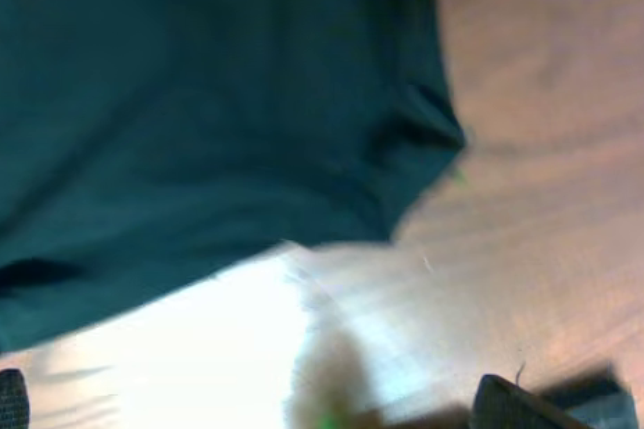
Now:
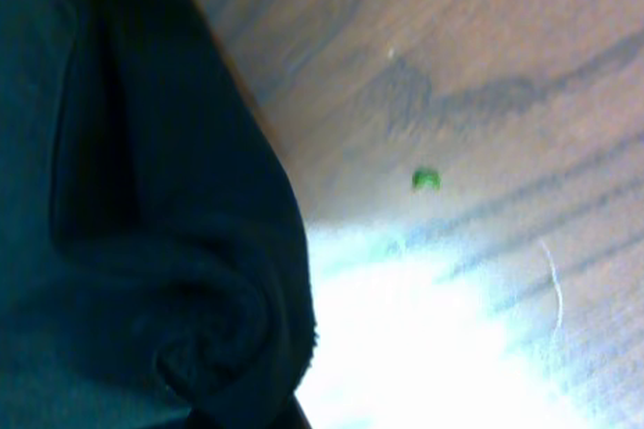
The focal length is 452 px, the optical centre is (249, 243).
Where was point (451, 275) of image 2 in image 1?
[460, 233]
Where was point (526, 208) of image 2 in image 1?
[502, 209]
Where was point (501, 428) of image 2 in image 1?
[459, 320]
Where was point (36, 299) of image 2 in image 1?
[248, 195]
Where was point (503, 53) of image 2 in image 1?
[512, 134]
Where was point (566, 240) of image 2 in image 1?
[515, 229]
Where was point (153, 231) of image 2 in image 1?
[331, 174]
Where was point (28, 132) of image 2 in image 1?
[276, 105]
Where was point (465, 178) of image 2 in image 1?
[480, 187]
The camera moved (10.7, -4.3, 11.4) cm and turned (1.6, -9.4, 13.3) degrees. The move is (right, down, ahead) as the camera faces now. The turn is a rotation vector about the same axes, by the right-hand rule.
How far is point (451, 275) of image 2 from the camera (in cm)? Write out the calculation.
Match in image 1: (460, 233)
Lens distortion: small
Without the rotation = (460, 233) rotated by (-1.6, 9.4, -13.3) degrees = (550, 183)
Disparity in x = 550 - 451 = 99 px
Pixels from centre = 550 - 249 = 301 px
Depth = (focal length · move right - pixels from centre · move ahead) / disparity = (452 · 10.7 - 301 · 11.4) / 99 = (4836.4 - 3431.4) / 99 = 1405 / 99 = 14.2 cm
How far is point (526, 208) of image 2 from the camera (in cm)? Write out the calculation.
Match in image 1: (502, 209)
Lens distortion: small
Without the rotation = (502, 209) rotated by (-1.6, 9.4, -13.3) degrees = (593, 146)
Disparity in x = 593 - 526 = 67 px
Pixels from centre = 593 - 249 = 344 px
Depth = (focal length · move right - pixels from centre · move ahead) / disparity = (452 · 10.7 - 344 · 11.4) / 67 = (4836.4 - 3921.6) / 67 = 914.8 / 67 = 13.7 cm
